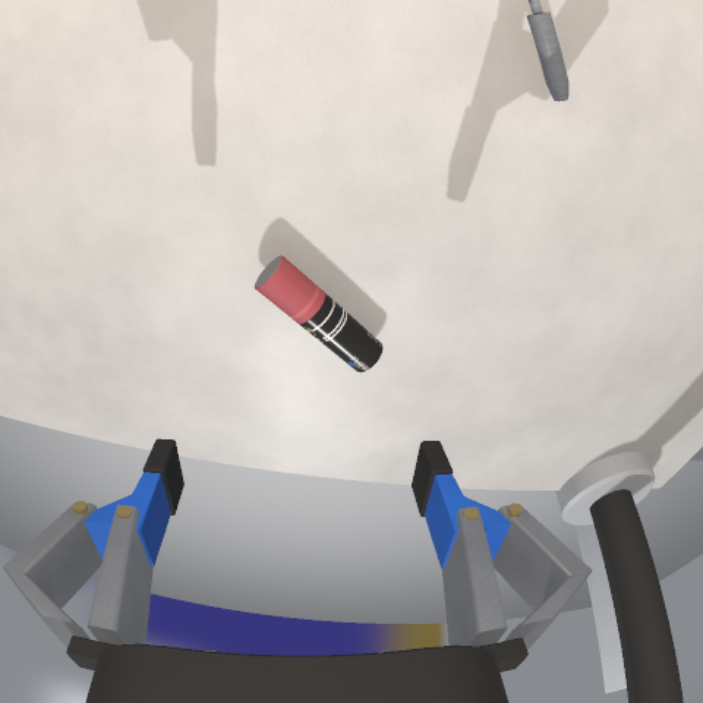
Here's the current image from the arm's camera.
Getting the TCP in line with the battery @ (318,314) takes 0.9cm right and 3.9cm up.
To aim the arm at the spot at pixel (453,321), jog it 7.5cm right and 3.0cm up.
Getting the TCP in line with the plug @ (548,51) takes 8.7cm right and 15.1cm up.
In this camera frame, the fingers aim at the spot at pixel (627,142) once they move up.
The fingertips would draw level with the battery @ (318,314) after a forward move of 5.2cm.
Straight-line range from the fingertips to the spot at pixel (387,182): 11.3cm.
